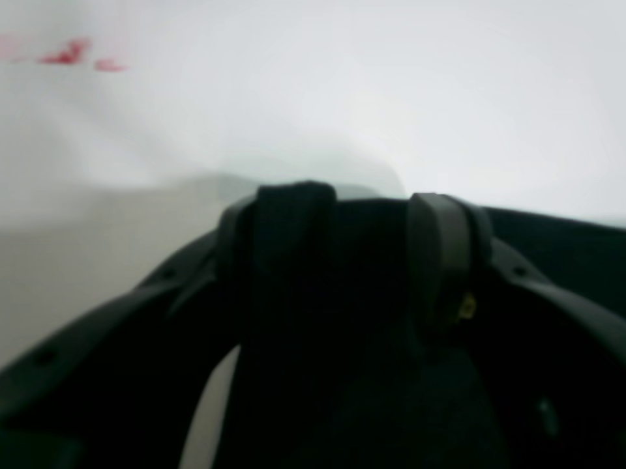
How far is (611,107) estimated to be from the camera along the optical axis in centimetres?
11.6

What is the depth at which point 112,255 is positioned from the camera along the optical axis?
13.5 cm

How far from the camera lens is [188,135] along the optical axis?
13.6 cm

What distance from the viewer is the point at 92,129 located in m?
0.141

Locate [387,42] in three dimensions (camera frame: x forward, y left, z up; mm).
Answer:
(129, -28, 71)

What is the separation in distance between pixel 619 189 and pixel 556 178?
2.2cm

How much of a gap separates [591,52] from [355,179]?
0.098 m

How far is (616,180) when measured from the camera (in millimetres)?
114

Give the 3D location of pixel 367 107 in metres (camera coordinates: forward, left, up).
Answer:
(0.128, -0.020, 0.046)

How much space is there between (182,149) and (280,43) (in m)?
0.053

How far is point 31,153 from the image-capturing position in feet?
0.468

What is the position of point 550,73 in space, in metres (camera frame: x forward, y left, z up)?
(0.120, -0.086, 0.058)

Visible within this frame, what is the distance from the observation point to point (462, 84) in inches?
4.88

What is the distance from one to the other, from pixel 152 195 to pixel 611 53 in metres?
0.175

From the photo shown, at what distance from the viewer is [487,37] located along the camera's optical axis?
0.124 m

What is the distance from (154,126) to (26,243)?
0.207ft

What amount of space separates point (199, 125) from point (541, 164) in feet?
0.407

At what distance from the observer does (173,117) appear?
137 mm
